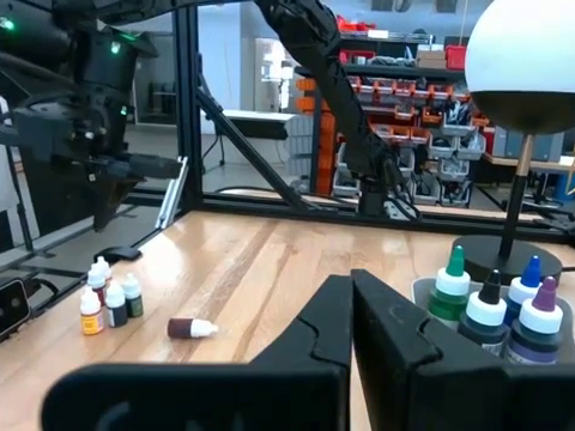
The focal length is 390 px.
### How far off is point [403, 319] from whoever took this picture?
Roughly 7.3 cm

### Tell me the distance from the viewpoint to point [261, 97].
Roughly 495.4 cm

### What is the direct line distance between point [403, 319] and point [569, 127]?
Roughly 53.0 cm

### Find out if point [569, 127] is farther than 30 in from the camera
No

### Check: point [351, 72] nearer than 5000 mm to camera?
Yes

